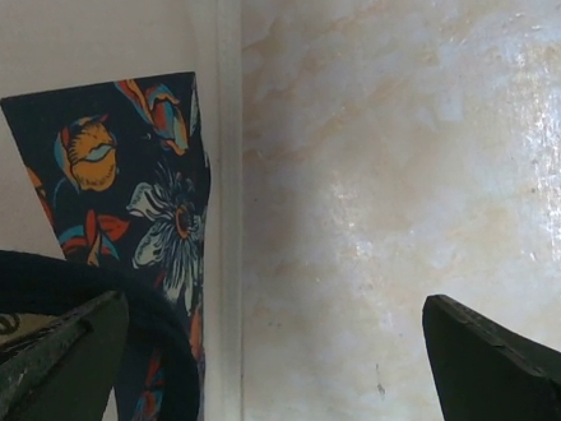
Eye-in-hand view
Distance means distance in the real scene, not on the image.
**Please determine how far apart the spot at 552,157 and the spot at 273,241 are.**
0.156 m or so.

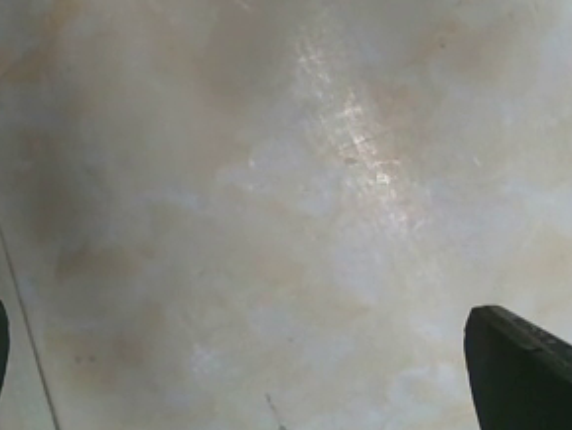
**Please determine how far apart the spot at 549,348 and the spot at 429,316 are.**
0.131 m or so.

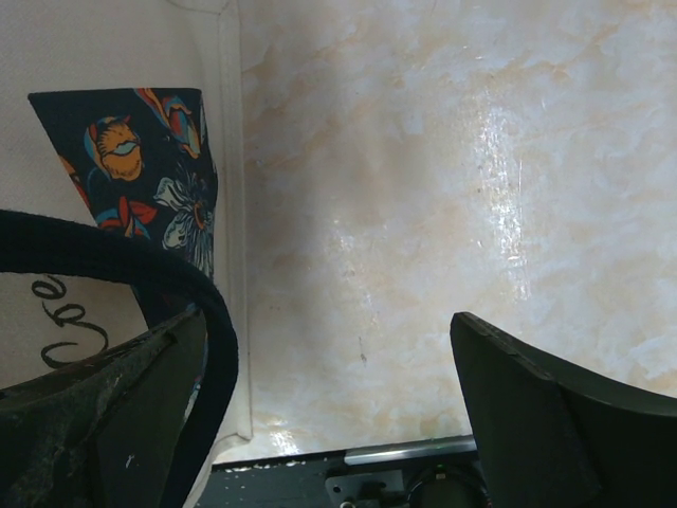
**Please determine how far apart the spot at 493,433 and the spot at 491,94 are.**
0.204 m or so.

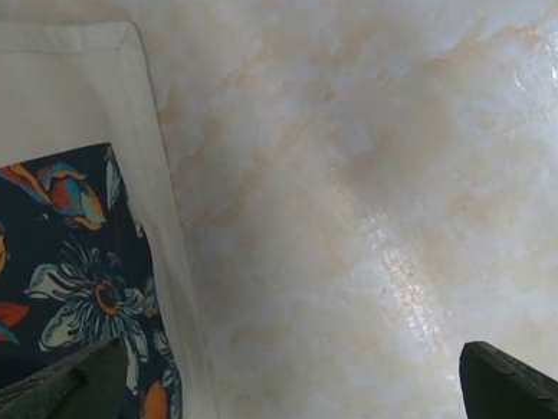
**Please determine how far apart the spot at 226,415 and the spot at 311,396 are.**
0.058 m or so.

